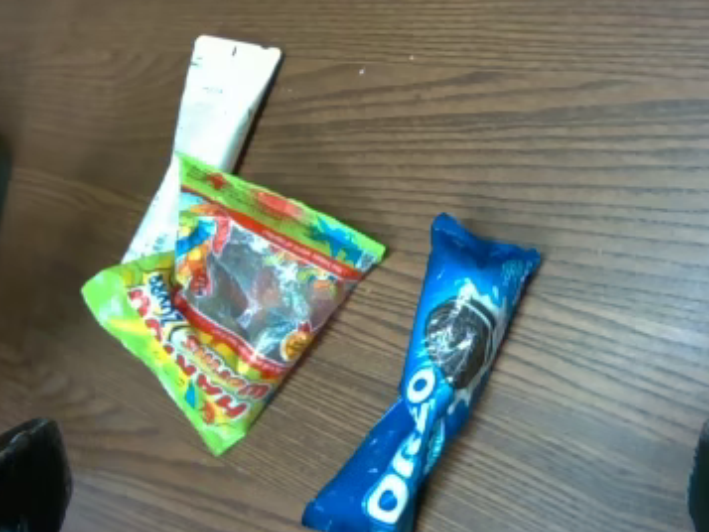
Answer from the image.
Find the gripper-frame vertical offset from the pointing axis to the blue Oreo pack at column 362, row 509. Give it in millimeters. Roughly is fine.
202 down

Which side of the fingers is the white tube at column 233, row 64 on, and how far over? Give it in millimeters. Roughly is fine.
107 to the left

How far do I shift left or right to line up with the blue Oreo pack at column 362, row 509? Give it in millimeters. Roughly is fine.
8 to the left

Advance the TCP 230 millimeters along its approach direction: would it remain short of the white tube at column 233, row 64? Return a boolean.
true

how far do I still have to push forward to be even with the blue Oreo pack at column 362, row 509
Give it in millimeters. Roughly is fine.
166

